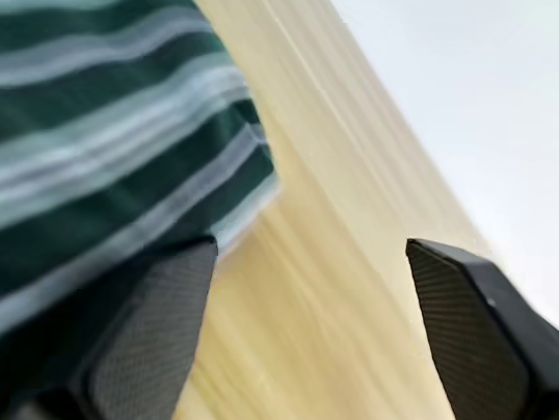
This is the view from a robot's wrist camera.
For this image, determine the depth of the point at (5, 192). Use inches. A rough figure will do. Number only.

3

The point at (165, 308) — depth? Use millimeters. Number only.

67

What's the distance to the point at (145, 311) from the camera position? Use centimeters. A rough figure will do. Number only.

6

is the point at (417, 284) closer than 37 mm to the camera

No.

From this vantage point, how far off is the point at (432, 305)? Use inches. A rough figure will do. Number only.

3

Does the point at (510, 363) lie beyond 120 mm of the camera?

No.

